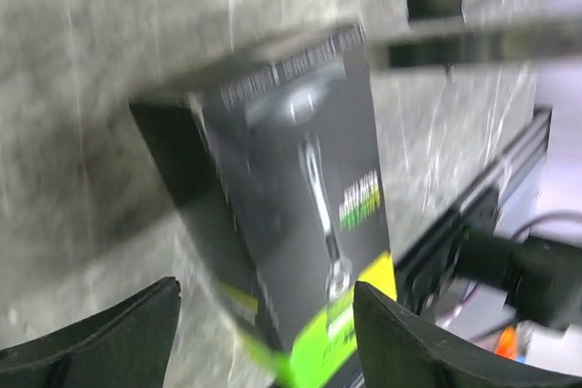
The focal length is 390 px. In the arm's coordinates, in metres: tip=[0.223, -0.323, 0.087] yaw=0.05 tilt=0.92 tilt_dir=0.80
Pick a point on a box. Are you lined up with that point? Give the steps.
Box: at (261, 140)
Spot straight below the gripper: (170, 243)
Offset right in the image ≈ 0.013 m
Offset up in the image ≈ 0.054 m
Image right, in the arm's axes = (cos(yaw), sin(yaw)) = (cos(0.05), sin(0.05)) = (0.999, 0.050)
Image up, in the arm's axes = (-sin(yaw), cos(yaw)) = (-0.050, 0.999)
Move = offset right × image right + offset up × image up = 0.013 × (0.999, 0.050) + 0.054 × (-0.050, 0.999) = (0.010, 0.055) m
New position = tip + move = (0.223, -0.323) + (0.010, 0.055) = (0.233, -0.268) m
Distance to move = √(0.010² + 0.055²) = 0.056 m
Lined up (within 0.02 m)? 0.056 ≥ 0.02, so no
